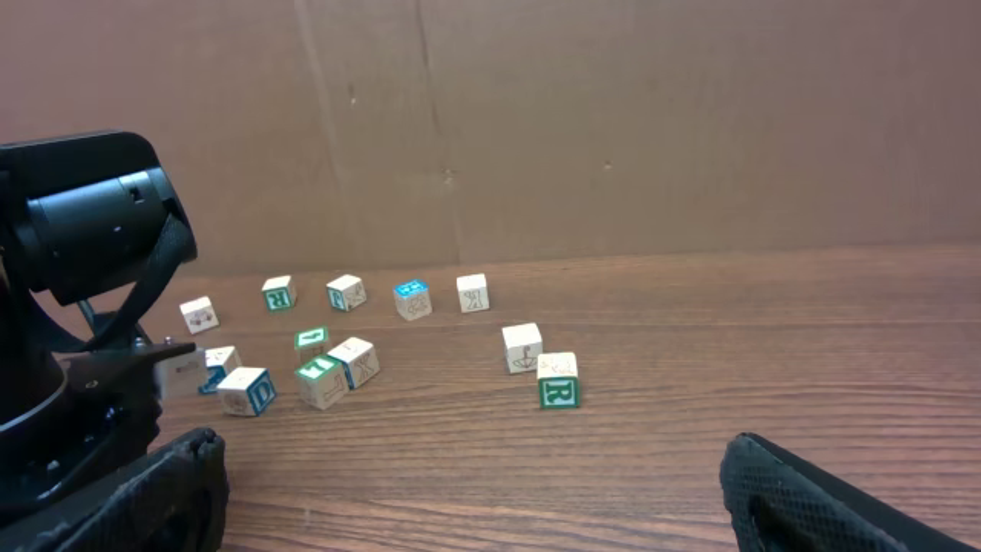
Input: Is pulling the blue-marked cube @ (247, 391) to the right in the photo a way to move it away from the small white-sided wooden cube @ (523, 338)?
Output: no
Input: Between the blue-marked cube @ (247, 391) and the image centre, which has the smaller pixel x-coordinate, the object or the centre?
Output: the object
